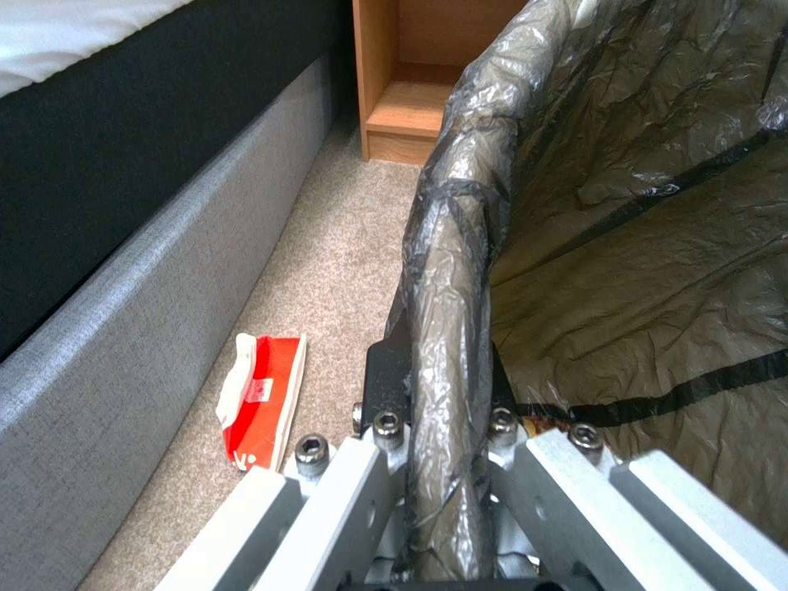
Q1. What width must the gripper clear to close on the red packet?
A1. roughly 10.1 cm

